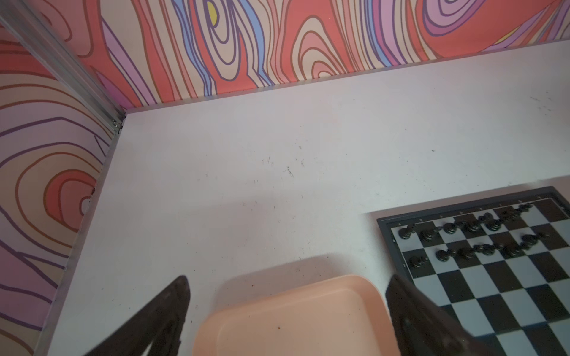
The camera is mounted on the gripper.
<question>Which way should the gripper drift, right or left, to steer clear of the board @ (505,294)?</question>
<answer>Left.</answer>
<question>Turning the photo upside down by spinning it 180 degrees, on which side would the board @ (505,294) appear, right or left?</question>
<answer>Left.</answer>
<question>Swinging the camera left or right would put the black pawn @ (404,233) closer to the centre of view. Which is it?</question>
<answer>Right.</answer>
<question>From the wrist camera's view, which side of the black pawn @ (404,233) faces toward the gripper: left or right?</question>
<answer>Left.</answer>
